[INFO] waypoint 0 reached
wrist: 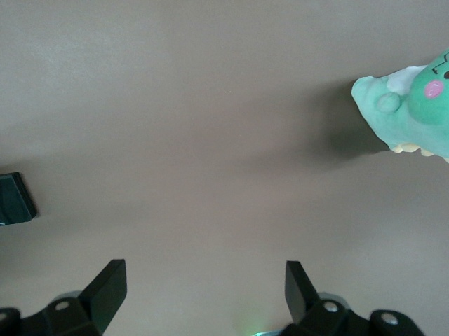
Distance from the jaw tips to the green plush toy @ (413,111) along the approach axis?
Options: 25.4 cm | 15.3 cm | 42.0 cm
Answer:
15.3 cm
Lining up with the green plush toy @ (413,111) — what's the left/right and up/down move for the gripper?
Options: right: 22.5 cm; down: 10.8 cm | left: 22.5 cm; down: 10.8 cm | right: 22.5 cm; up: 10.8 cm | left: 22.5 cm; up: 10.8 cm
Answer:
right: 22.5 cm; up: 10.8 cm
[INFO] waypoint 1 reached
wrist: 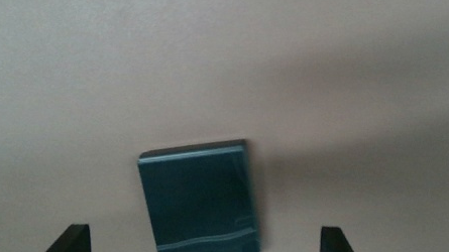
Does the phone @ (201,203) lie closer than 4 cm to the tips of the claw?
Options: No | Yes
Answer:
No
